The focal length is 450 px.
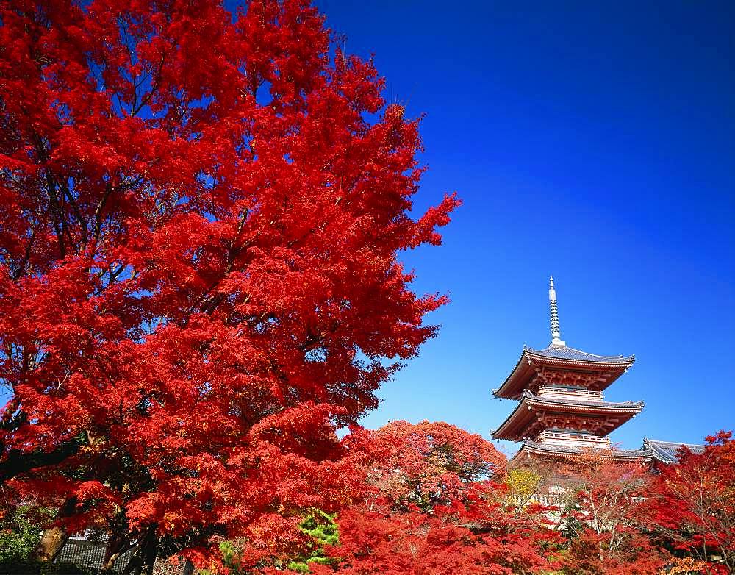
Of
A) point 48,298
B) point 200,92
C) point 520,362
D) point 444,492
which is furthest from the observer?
point 520,362

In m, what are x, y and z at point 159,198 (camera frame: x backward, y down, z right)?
(-7.88, -1.54, -3.63)

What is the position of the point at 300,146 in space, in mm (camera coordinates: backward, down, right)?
(-7395, -2305, -1089)

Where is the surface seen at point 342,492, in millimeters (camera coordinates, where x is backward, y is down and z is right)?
(-6719, 3045, -366)

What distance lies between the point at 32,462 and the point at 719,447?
18.8 metres

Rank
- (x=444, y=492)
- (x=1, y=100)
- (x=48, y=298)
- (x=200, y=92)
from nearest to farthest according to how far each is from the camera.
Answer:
(x=48, y=298), (x=1, y=100), (x=200, y=92), (x=444, y=492)

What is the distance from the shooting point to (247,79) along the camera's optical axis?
352 inches

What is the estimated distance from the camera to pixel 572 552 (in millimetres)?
14562

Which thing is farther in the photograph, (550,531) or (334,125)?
(550,531)

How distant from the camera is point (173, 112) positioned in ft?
27.8

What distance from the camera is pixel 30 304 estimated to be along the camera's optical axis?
544 cm

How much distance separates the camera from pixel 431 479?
21.5 meters

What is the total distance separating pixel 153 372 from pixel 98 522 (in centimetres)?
384

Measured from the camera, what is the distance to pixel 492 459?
76.0 ft

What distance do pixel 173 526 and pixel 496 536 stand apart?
40.5 ft

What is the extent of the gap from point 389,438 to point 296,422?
168 centimetres

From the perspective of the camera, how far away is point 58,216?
7.62 m

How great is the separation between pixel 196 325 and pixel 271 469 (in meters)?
2.48

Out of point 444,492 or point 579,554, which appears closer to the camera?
point 579,554

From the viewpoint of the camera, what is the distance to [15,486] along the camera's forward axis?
25.9ft

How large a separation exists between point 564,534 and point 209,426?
18477mm

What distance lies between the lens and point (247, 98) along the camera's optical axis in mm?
8727
